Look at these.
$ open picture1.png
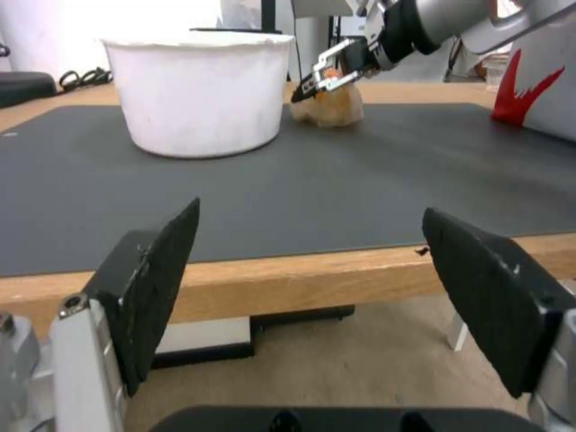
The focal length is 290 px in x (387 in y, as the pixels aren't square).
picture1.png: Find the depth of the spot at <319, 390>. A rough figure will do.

Maybe 1029 millimeters.

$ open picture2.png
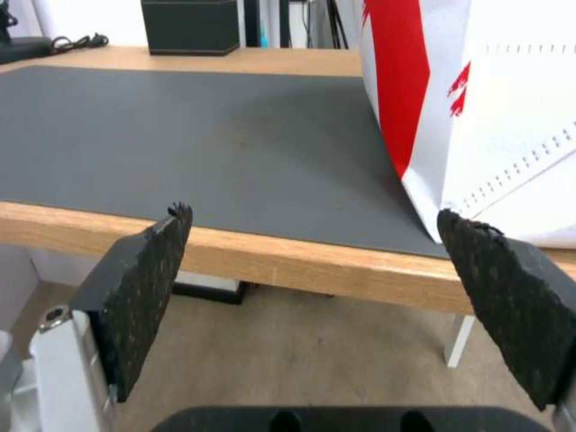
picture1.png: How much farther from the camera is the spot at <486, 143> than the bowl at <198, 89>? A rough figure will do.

It's 115 millimeters deeper.

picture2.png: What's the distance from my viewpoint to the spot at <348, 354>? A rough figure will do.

Somewhere near 1071 millimeters.

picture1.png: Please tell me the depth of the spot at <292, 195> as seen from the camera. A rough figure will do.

It's about 275 millimeters away.

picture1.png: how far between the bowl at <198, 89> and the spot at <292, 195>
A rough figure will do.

Just about 124 millimeters.

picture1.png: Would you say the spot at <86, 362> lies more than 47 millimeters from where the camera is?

yes

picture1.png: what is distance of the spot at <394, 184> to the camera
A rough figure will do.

It's roughly 299 millimeters from the lens.

